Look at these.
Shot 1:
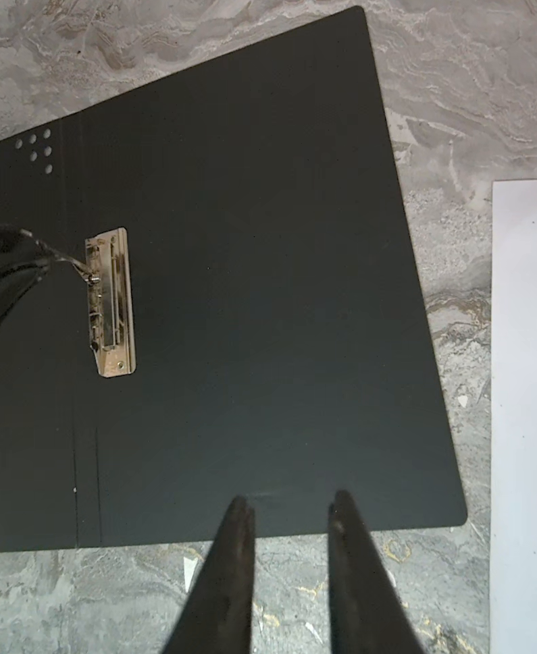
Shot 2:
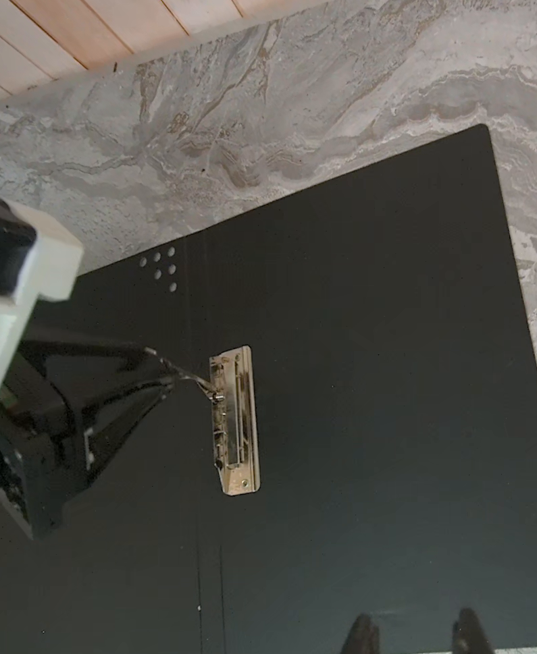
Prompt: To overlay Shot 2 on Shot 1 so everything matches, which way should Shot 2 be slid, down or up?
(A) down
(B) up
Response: B

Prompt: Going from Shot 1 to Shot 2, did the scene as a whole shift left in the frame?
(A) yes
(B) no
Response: B

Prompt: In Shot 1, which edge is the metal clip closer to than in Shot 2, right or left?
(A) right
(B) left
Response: B

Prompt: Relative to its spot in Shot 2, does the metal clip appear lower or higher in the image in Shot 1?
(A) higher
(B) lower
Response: A

